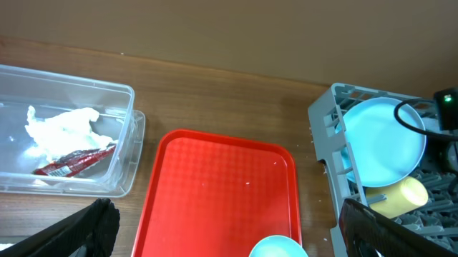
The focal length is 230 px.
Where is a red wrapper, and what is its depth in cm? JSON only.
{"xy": [81, 159], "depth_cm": 38.9}
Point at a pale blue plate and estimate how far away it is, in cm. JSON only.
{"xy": [388, 146], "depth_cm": 44.7}
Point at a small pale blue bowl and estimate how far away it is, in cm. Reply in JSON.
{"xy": [277, 245], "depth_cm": 41.8}
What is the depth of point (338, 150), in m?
0.500
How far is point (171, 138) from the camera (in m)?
0.496
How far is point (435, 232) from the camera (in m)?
0.500
